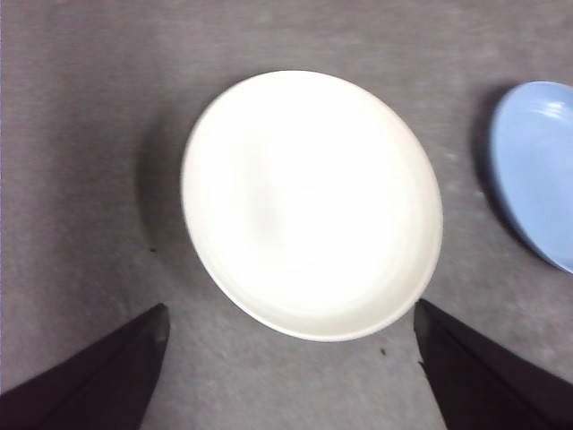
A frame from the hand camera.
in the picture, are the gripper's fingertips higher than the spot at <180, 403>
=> yes
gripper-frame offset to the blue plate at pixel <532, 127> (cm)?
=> right by 24.4, then up by 0.9, then forward by 32.0
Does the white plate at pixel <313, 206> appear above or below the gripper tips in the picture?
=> above
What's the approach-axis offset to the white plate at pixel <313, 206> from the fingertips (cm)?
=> 19.9
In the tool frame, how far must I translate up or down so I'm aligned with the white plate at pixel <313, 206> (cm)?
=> down by 3.5
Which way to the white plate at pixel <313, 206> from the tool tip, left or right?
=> right
